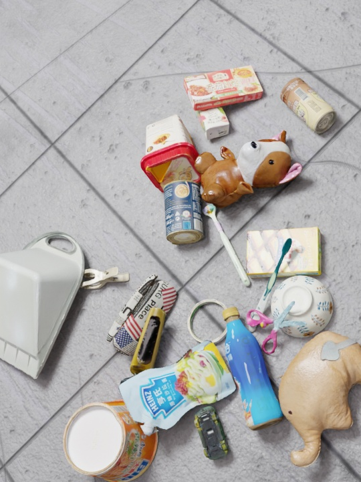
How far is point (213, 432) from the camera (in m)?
1.069
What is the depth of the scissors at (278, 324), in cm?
109.0
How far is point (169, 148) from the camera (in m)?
1.207
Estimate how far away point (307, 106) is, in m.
1.199
